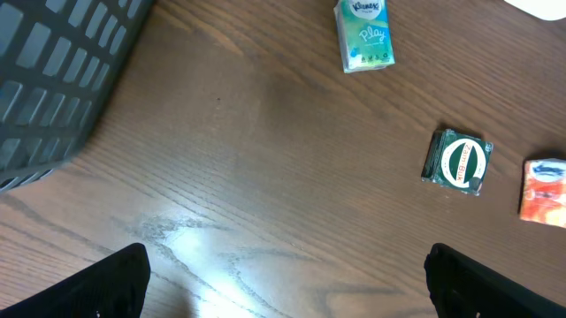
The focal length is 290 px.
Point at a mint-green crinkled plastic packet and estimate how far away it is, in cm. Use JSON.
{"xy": [364, 38], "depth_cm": 29.9}
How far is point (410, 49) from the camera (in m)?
0.338
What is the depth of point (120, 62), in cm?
28.4
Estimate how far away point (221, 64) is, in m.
0.314
